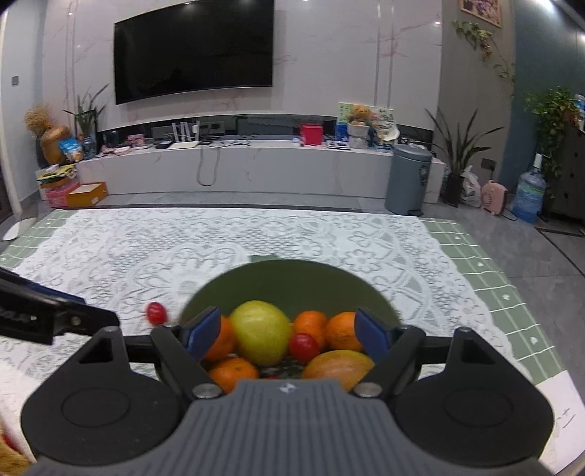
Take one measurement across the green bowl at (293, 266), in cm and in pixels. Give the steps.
True size ≈ 17.9 cm
Opposite edges: (196, 291), (380, 293)
Apparent size = √((380 − 196)² + (293 − 291)²) = 184 px
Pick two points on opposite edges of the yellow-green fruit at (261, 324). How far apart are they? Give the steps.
True size ≈ 6.7 cm
Opposite edges: (255, 300), (271, 365)
Apparent size = √((271 − 255)² + (365 − 300)²) = 67 px
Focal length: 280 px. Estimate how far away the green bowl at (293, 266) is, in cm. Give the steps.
Distance from the camera = focal length × true size ÷ apparent size = 280 × 17.9 ÷ 184 = 27.2 cm
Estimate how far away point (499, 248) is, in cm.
129.2
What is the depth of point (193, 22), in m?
1.28
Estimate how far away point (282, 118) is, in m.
1.80
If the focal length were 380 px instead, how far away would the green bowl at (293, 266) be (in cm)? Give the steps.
Distance from the camera = focal length × true size ÷ apparent size = 380 × 17.9 ÷ 184 = 37.0 cm
